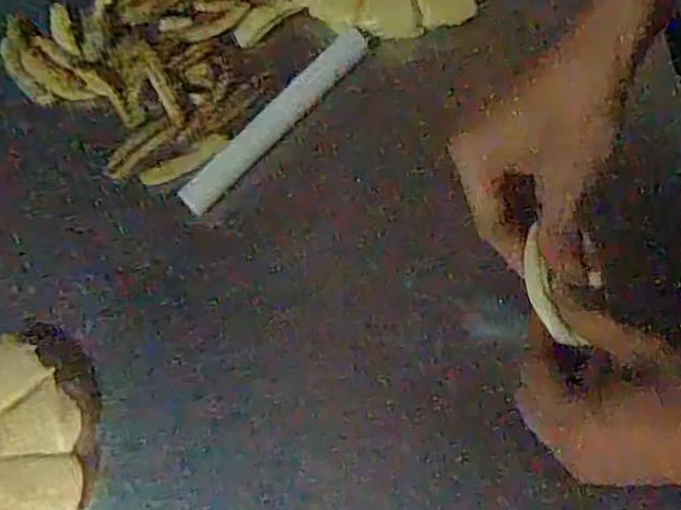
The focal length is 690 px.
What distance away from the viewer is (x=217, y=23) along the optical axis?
23.01 inches

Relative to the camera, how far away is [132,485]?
18.16 inches

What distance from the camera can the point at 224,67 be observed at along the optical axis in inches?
22.38

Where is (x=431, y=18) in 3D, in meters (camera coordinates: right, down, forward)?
(0.073, -0.179, 0.550)

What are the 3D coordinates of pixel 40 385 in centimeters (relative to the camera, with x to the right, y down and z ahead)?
(-19.5, 8.8, 47.7)

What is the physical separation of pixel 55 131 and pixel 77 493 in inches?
10.66

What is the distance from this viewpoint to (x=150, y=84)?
0.563 m

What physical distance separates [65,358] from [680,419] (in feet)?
1.288

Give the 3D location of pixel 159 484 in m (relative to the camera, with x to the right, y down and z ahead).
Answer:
(-0.119, 0.153, 0.462)

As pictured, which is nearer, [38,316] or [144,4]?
[38,316]

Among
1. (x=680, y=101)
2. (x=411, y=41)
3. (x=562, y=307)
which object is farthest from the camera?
(x=411, y=41)

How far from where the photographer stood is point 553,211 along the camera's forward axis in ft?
1.176

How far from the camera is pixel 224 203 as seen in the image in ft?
1.779

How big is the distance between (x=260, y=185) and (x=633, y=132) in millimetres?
292

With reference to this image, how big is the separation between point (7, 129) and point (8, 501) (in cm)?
27.8

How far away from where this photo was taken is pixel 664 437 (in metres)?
0.319

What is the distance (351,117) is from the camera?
0.544 metres

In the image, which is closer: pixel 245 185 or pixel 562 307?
pixel 562 307

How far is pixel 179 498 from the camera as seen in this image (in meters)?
0.457

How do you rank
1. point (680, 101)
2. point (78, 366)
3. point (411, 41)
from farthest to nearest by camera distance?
point (411, 41) → point (78, 366) → point (680, 101)

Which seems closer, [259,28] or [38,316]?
[38,316]

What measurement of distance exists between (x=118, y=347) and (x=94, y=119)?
0.591ft

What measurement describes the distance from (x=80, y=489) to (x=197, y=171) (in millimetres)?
240
